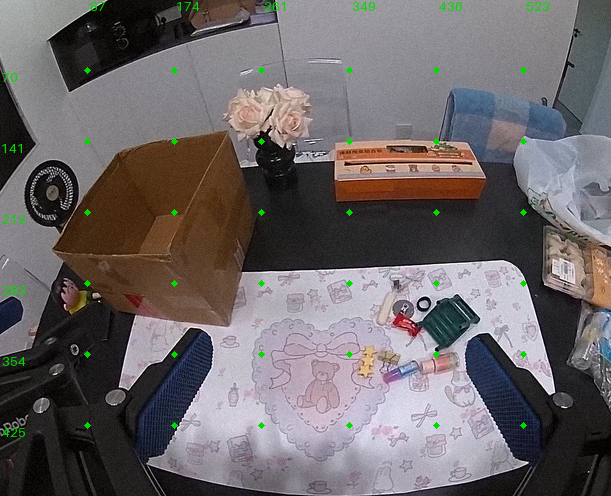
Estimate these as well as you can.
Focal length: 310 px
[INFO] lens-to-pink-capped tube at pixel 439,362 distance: 16.7in
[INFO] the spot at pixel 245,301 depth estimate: 21.5in
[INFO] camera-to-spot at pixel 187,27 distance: 49.6in
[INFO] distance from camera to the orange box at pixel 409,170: 24.2in
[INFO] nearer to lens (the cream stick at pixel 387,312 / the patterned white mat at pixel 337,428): the patterned white mat
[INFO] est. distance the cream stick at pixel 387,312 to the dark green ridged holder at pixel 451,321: 4.5in
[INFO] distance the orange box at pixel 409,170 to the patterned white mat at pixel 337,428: 20.4in
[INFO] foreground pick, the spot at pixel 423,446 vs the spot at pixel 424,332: the spot at pixel 423,446
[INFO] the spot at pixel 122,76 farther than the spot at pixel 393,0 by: 15.9in
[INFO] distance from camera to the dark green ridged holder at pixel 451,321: 17.3in
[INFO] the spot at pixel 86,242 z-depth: 19.2in
